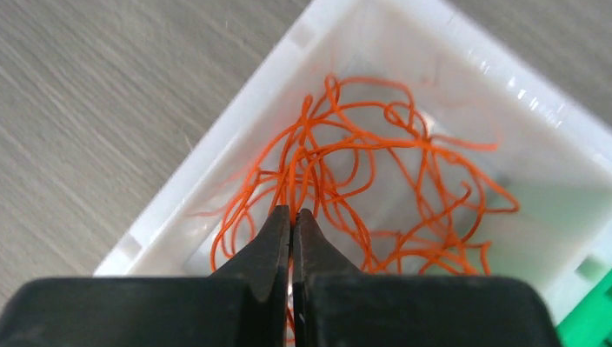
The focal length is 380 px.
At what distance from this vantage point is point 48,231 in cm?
20.8

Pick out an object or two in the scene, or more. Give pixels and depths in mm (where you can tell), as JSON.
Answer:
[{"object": "thin orange-red cables", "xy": [352, 166]}, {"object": "open white plastic bin", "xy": [196, 192], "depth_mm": 123}]

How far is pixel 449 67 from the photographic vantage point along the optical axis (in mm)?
127

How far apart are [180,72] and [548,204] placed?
18.1 centimetres

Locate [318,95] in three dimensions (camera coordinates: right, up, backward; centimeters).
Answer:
(0.6, 3.6, -17.5)

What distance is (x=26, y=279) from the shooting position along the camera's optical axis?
210 millimetres

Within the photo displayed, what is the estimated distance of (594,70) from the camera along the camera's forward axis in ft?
0.604

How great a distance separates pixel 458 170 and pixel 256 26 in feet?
0.415

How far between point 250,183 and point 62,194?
114 millimetres

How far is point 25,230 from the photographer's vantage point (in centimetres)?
20.9

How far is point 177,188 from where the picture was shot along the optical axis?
121 mm

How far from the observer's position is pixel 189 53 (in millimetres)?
199

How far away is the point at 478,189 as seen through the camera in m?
0.185

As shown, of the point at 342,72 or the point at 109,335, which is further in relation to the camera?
the point at 342,72

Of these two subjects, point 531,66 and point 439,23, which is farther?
point 531,66

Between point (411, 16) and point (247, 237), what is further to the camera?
point (247, 237)

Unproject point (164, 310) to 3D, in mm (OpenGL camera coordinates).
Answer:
(-12, -12, -32)

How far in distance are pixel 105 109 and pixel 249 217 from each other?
0.331ft
